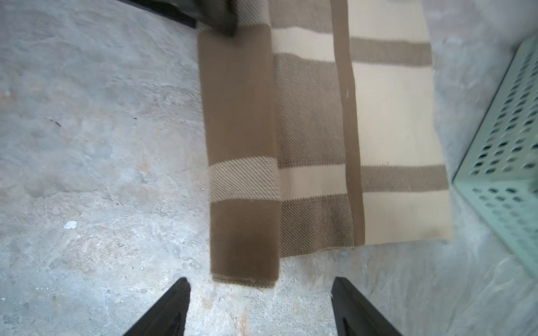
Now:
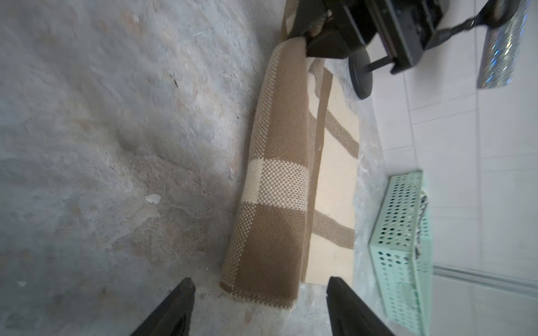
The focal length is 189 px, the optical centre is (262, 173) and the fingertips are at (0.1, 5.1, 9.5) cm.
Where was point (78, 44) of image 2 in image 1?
out of view
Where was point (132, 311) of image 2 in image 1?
[80, 308]
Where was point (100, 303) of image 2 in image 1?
[55, 305]
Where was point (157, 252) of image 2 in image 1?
[87, 264]
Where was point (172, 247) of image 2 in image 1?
[99, 257]
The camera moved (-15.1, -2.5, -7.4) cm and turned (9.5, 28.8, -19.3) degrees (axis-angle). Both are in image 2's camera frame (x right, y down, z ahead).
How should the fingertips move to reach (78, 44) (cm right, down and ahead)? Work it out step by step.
In image 1: out of view, so can't triangulate
Estimated depth ≈ 10.9 cm
Right of the camera ≈ -10.7 cm
Down from the camera ≈ -7.0 cm
Offset = (right, down, depth) - fingertips = (-10.7, -7.0, 10.9) - (0.1, 5.1, 9.5) = (-10.8, -12.1, 1.4) cm
Would closing now pinch that exact spot? no
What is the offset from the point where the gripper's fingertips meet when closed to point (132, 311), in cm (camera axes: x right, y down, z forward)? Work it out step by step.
In image 1: (80, 308)
Lens distortion: small
Corrected for the turn = (80, 308) rotated by (-9.5, -28.8, 19.3) degrees = (-785, 452)
Parallax in x = -785 - 132 = -917 px
Pixels from centre = -785 - 262 = -1047 px
Depth = (focal length * move right - pixels from centre * move ahead) / parallax = (189 * (-15.1) - (-1047) * (-7.4)) / (-917) = (-2853.9 - 7747.8) / (-917) = -10601.7 / (-917) = 11.6 cm
Right of the camera ≈ -8.0 cm
Down from the camera ≈ 7.9 cm
Offset = (right, down, depth) - fingertips = (-8.0, 7.9, 11.6) - (0.1, 5.1, 9.5) = (-8.1, 2.8, 2.1) cm
Would closing now pinch that exact spot? no
